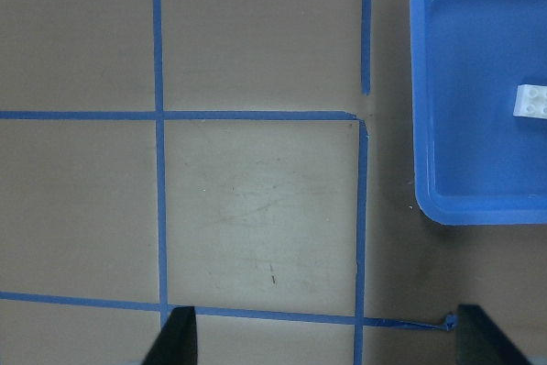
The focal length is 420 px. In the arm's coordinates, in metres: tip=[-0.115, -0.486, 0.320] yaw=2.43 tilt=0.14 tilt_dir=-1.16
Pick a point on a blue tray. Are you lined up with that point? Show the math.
Blue tray: pixel (499, 22)
Going straight down, the gripper lands at: (344, 191)
Gap right in the image ≈ 0.164 m
Gap up in the image ≈ 0.180 m
Image right, in the arm's axes = (cos(yaw), sin(yaw)) = (cos(2.43), sin(2.43)) = (-0.757, 0.653)
Image up, in the arm's axes = (-sin(yaw), cos(yaw)) = (-0.653, -0.757)
Move = gap right · image right + gap up · image up = 0.164 · (-0.757, 0.653) + 0.180 · (-0.653, -0.757) = (-0.242, -0.029) m
Target = tip + move = (-0.115, -0.486) + (-0.242, -0.029) = (-0.357, -0.515) m
Length of the move = √((-0.242)² + (-0.029)²) = 0.244 m
Lined up (within 0.02 m)? 0.244 ≥ 0.02, so no
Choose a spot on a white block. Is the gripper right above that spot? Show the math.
White block: pixel (538, 101)
Going straight down, the gripper lands at: (344, 191)
Gap right in the image ≈ 0.196 m
Gap up in the image ≈ 0.095 m
Image right, in the arm's axes = (cos(yaw), sin(yaw)) = (cos(2.43), sin(2.43)) = (-0.757, 0.653)
Image up, in the arm's axes = (-sin(yaw), cos(yaw)) = (-0.653, -0.757)
Move = gap right · image right + gap up · image up = 0.196 · (-0.757, 0.653) + 0.095 · (-0.653, -0.757) = (-0.210, 0.056) m
Target = tip + move = (-0.115, -0.486) + (-0.210, 0.056) = (-0.325, -0.430) m
Length of the move = √((-0.210)² + 0.056²) = 0.217 m
Lined up (within 0.02 m)? 0.217 ≥ 0.02, so no
